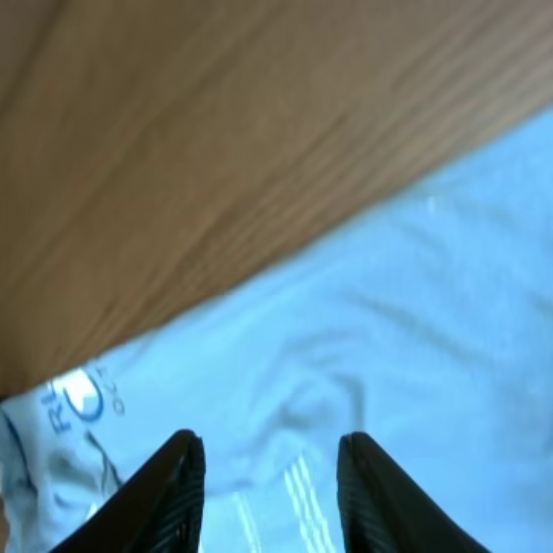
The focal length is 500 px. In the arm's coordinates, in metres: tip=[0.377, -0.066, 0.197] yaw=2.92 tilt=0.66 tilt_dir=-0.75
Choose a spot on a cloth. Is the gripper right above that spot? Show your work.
Cloth: pixel (504, 327)
Spot straight below the gripper: (485, 306)
Error right in the image ≈ 0.009 m
Error up in the image ≈ -0.010 m
Image right, in the arm's axes = (cos(yaw), sin(yaw)) = (cos(2.92), sin(2.92)) = (-0.976, 0.220)
Image up, in the arm's axes = (-sin(yaw), cos(yaw)) = (-0.220, -0.976)
Move = error right × image right + error up × image up = 0.009 × (-0.976, 0.220) + (-0.010) × (-0.220, -0.976) = (-0.007, 0.012) m
New position = tip + move = (0.377, -0.066) + (-0.007, 0.012) = (0.370, -0.054) m
Length of the move = √((-0.007)² + 0.012²) = 0.014 m
Lined up (within 0.02 m)? 0.014 < 0.02, so yes
